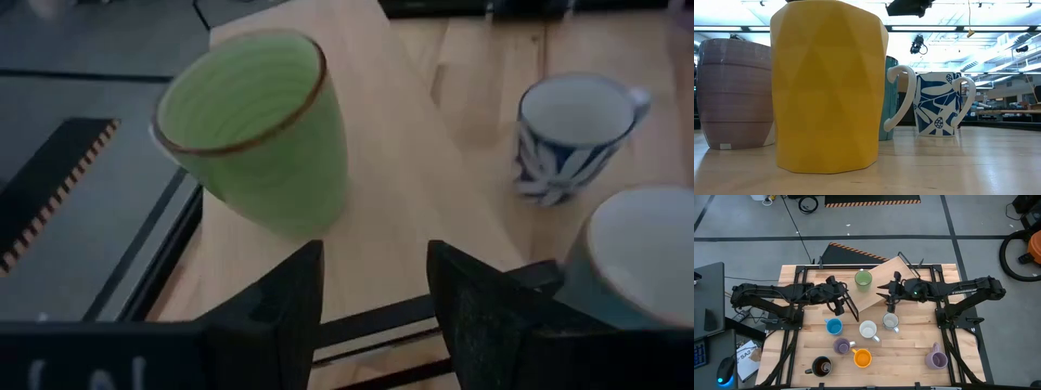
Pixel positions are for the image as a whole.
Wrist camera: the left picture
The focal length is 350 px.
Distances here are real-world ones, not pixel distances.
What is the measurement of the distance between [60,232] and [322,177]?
1998 mm

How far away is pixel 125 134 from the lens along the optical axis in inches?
77.40

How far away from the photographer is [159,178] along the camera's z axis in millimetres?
1709

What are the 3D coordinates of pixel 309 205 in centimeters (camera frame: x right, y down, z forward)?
(-2.2, 0.4, 19.1)

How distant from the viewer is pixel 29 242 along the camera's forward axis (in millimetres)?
1650

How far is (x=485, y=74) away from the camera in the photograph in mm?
480

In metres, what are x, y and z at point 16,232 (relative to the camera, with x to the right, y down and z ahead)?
(-1.625, 0.167, 1.698)

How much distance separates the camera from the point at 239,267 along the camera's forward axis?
0.709 ft

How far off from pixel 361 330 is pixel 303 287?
94 millimetres

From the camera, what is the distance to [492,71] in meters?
0.478

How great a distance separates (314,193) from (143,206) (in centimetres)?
172.3

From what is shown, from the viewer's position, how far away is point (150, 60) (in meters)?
2.350

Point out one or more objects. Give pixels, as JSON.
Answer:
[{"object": "mug", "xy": [255, 135]}]

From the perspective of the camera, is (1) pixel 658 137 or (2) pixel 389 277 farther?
(1) pixel 658 137

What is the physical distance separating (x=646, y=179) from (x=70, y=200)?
2.210 m

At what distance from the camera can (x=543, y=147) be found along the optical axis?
28.7cm

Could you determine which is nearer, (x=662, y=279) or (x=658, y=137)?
(x=662, y=279)

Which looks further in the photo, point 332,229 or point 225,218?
point 225,218
